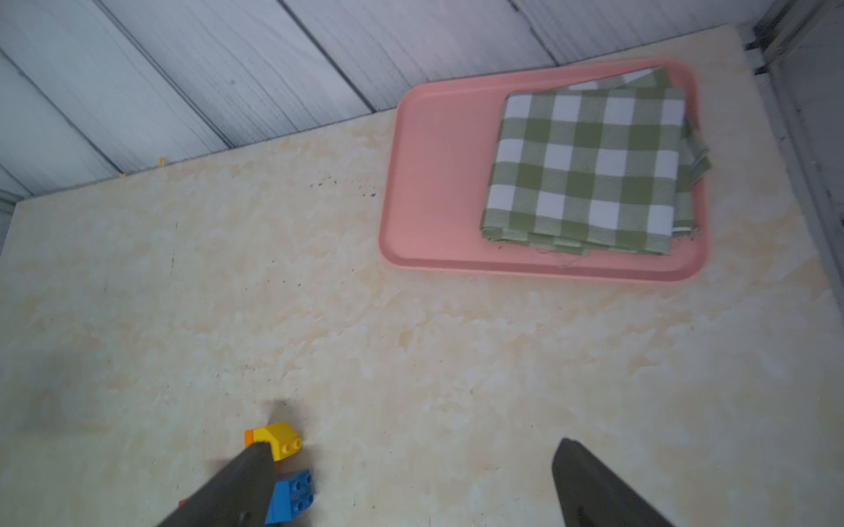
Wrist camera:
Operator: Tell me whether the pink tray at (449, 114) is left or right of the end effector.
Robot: right
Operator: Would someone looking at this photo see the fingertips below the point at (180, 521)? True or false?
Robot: false
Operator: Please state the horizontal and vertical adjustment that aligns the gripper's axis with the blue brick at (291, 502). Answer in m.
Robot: 0.119 m to the left; 0.214 m down
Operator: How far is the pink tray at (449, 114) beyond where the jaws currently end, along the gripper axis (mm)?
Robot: 326 mm
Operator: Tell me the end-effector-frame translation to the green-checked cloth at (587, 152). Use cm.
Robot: 16.3 cm to the right; 5.9 cm up; 24.4 cm forward
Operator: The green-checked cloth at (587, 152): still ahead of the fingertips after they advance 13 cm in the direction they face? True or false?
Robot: true
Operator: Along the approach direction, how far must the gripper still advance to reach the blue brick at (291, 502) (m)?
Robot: 0.096 m
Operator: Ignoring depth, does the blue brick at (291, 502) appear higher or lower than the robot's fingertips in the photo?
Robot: lower
